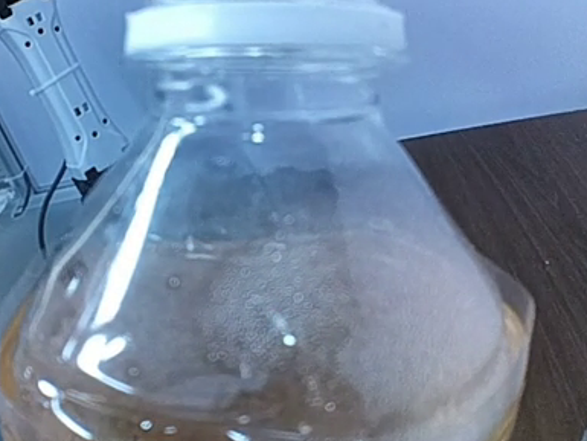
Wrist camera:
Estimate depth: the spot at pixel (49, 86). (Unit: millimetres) about 453mm
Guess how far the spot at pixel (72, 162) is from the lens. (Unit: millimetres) about 497mm
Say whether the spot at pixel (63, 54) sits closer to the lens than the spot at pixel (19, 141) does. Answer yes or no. yes
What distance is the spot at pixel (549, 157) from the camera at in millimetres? about 635mm
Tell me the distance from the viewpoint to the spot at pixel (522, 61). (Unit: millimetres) about 718mm
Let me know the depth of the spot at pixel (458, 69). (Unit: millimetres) about 719mm
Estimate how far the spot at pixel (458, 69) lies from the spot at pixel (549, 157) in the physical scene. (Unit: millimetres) about 189mm
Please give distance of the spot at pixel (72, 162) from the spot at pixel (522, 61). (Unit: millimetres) about 647mm
